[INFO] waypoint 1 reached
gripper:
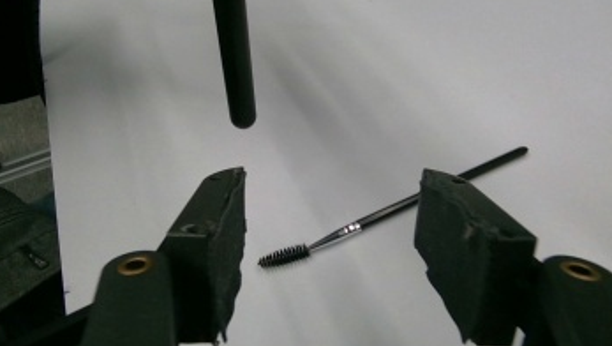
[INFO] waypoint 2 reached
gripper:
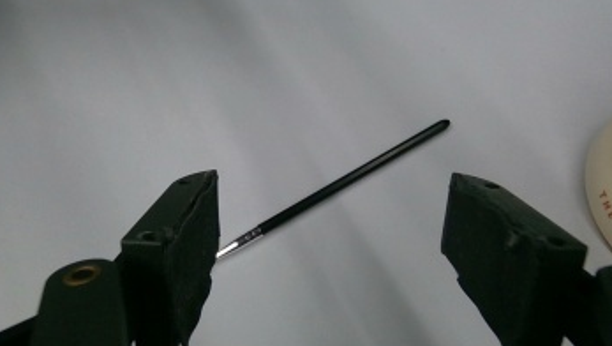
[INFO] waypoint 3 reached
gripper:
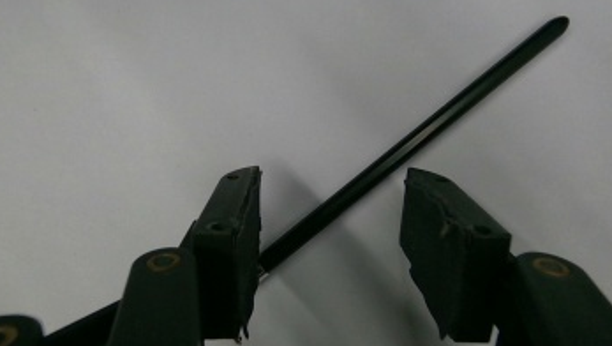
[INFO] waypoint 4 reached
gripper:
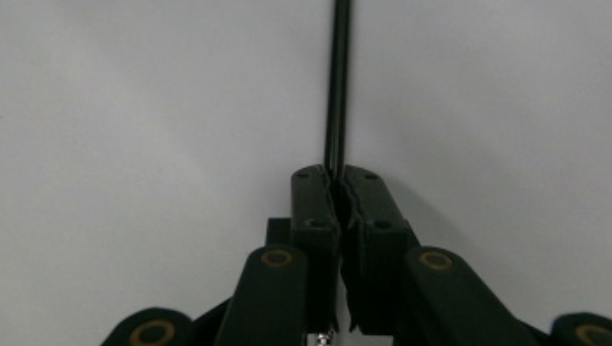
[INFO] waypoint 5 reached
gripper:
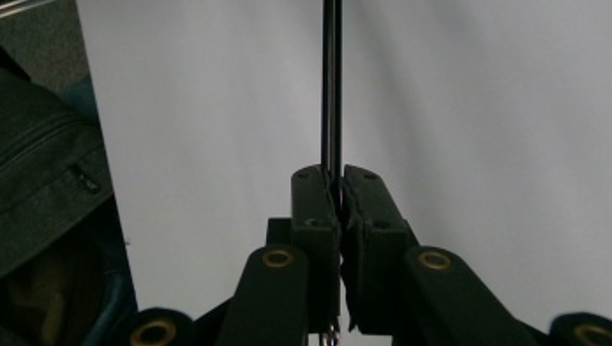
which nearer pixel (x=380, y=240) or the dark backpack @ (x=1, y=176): pixel (x=380, y=240)
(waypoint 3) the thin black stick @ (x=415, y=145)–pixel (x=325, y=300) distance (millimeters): 50
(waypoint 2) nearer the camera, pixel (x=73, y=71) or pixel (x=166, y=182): pixel (x=166, y=182)
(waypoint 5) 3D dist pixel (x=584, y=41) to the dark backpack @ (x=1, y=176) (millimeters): 358
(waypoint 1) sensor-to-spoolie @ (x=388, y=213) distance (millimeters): 209
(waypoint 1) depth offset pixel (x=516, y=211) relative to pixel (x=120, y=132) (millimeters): -56
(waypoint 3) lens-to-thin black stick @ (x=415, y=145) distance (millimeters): 110
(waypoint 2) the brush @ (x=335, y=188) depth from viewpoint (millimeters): 196
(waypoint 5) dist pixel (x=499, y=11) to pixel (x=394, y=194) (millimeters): 125
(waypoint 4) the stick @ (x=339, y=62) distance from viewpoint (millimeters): 113
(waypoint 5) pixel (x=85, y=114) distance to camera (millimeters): 289
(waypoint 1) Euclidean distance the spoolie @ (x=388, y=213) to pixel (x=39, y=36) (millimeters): 353
